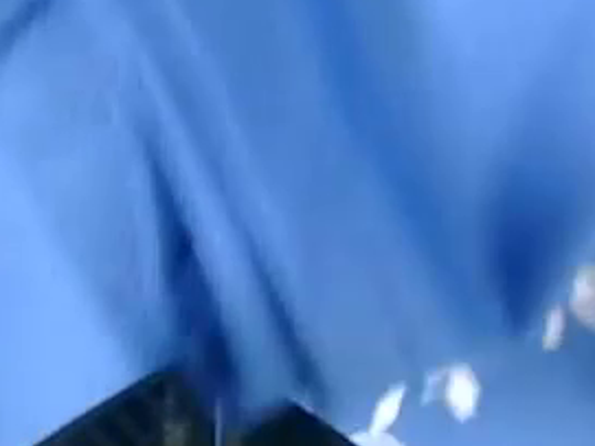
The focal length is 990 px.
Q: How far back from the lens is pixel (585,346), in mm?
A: The range from the camera to pixel (585,346) is 131 millimetres.
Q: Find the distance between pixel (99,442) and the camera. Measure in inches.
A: Relative to the camera, pixel (99,442) sits at a depth of 4.5 inches.
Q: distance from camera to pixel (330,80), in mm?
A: The camera sees pixel (330,80) at a depth of 118 millimetres.
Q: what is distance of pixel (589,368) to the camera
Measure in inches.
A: Pixel (589,368) lies at roughly 5.2 inches from the camera.
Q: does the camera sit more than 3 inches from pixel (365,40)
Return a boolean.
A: true
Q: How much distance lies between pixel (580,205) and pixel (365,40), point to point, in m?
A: The distance separating pixel (580,205) and pixel (365,40) is roughly 0.033 metres.
